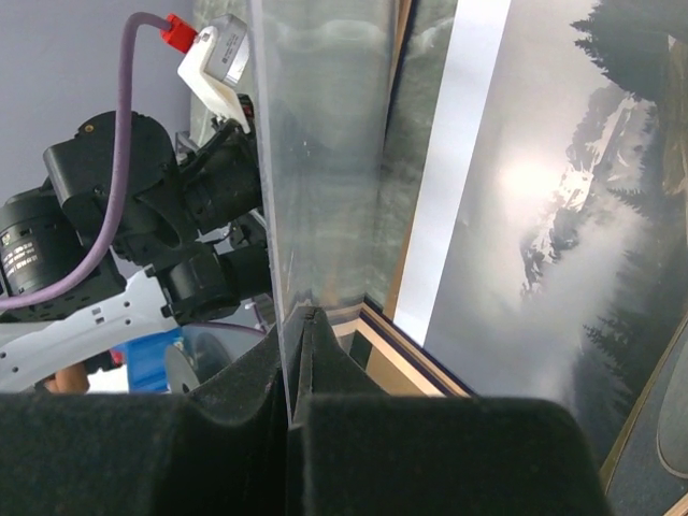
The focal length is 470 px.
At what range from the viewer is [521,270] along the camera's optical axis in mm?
330

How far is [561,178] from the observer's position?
0.29m

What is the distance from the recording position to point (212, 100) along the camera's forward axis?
1.064 ft

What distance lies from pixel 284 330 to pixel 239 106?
25.8 cm

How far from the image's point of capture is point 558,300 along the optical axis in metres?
0.32

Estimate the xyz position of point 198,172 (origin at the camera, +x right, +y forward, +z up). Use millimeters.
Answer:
(-107, 336, 62)

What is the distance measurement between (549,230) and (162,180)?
0.803 feet

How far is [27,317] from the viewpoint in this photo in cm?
31.1

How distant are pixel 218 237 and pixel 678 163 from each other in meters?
0.53

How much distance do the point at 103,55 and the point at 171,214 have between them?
42.4cm

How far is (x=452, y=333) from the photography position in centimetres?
39.5

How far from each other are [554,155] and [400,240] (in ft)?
0.51

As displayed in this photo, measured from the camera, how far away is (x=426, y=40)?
0.34 meters

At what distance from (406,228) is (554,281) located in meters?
0.13

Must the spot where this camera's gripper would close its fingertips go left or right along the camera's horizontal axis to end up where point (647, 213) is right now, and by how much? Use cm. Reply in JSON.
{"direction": "right", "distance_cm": 17.9}

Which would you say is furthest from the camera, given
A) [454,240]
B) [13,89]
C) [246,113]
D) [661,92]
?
[13,89]

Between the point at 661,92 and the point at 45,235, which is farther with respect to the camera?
the point at 45,235

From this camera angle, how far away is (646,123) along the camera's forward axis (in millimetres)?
251

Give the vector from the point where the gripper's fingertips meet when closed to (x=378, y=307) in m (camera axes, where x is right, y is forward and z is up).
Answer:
(0.046, 0.315, -0.031)

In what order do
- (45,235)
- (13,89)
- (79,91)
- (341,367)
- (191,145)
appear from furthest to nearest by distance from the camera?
(191,145)
(79,91)
(13,89)
(45,235)
(341,367)

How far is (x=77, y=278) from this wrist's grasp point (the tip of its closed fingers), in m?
0.20

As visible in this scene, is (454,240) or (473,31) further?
(454,240)

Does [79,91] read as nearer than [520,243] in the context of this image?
No

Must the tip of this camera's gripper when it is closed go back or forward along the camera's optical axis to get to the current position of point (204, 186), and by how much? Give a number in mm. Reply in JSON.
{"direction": "forward", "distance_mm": 185}

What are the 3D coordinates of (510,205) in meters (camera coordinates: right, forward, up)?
(0.113, 0.324, 0.036)

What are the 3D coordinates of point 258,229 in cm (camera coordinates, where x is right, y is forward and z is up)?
(-11.0, 59.4, 3.7)

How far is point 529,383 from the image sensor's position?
1.143 feet
